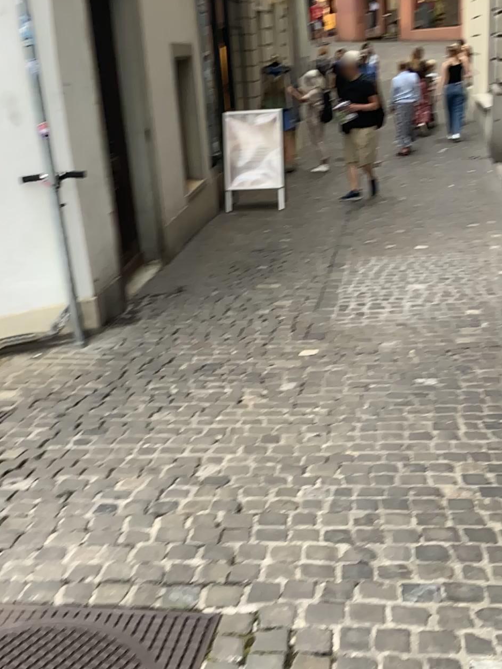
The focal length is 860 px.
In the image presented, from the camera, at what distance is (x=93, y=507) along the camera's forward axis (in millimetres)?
2925

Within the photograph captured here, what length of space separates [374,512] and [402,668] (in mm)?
830

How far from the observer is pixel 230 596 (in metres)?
2.32

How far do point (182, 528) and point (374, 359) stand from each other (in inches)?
75.6

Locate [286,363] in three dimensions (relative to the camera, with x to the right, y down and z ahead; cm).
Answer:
(18, 15, 440)

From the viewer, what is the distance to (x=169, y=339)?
4903mm

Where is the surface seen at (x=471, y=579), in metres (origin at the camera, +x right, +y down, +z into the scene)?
(0.61, 0.68, 2.32)

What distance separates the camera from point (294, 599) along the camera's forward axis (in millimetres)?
2280

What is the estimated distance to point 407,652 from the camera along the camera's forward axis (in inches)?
79.6

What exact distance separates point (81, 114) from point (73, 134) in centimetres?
17

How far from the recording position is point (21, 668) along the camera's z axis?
82.6 inches

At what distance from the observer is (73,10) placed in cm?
495

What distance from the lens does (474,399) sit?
3.73 metres

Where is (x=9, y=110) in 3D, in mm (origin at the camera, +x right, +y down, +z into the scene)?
(-1292, -1198, 4703)

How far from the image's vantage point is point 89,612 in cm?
230
